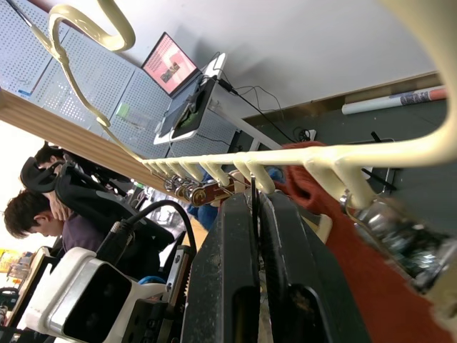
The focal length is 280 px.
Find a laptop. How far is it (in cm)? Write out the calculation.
Pixel: (171, 64)
Endpoints: (152, 49), (186, 82)
Size in the image = √((186 - 152)² + (82 - 49)²) = 47 px
True size ≈ 23.4 cm
Distance from the camera = focal length × true size / size in the image = 280 × 23.4 / 47 = 139.4 cm
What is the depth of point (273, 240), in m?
0.071
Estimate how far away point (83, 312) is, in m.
0.158
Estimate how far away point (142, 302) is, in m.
0.179
